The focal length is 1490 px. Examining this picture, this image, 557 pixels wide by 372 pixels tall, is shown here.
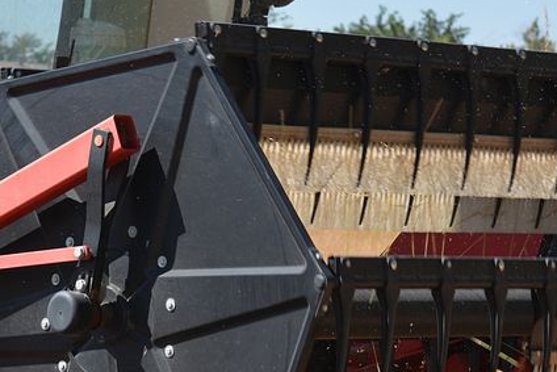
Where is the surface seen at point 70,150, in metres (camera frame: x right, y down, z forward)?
(-0.41, -0.07, 2.95)

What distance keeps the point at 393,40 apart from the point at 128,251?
3.22 feet

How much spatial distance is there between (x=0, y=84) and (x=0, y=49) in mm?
1188

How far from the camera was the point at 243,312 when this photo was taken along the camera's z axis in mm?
2689

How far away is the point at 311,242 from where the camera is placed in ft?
8.65

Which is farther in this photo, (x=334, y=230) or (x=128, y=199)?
(x=334, y=230)

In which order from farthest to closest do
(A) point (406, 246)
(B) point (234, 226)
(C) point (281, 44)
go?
(A) point (406, 246), (C) point (281, 44), (B) point (234, 226)

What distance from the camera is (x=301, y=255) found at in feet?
8.57

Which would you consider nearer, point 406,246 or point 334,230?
point 334,230

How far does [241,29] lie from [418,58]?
0.55m

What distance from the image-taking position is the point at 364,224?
3.83 metres

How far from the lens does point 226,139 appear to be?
280cm

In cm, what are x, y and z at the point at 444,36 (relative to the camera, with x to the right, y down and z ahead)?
(320, -289, 2923)

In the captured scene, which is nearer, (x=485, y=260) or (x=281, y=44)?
(x=485, y=260)

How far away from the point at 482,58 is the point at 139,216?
117 centimetres

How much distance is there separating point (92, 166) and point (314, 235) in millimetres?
1192

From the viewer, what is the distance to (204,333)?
2.78 m

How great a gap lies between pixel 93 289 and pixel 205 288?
29cm

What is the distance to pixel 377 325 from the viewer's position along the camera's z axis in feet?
8.91

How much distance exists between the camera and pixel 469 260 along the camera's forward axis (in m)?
2.81

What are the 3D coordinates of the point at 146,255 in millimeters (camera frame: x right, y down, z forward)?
(-258, 136, 2910)

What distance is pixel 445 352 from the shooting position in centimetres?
285

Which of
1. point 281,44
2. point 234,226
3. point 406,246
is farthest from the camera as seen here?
point 406,246
